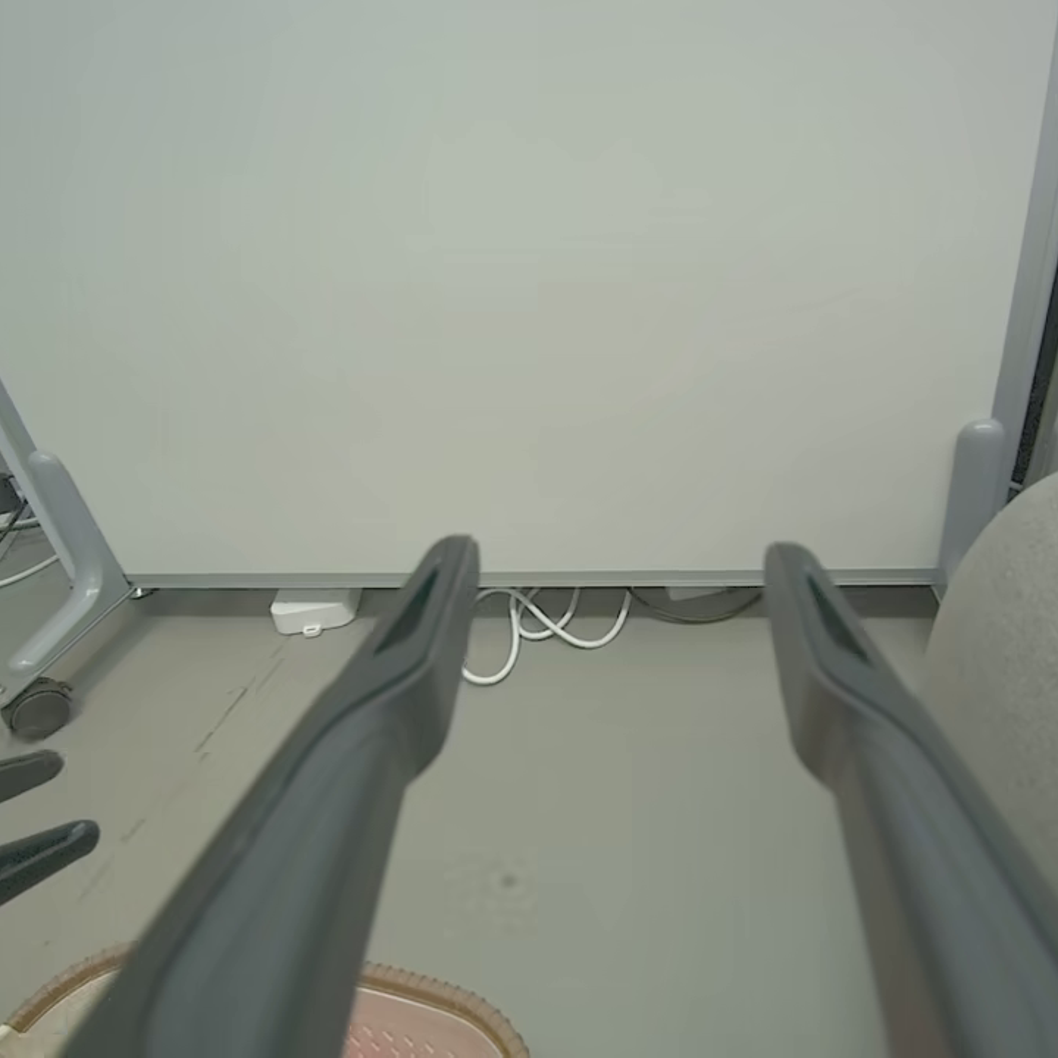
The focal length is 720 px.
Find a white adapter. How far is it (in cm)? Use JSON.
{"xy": [309, 607], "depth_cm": 84.7}
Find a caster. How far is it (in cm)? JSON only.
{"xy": [40, 710], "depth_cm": 73.1}
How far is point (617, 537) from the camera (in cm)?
74.2
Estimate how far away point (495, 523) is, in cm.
75.0
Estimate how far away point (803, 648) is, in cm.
8.6
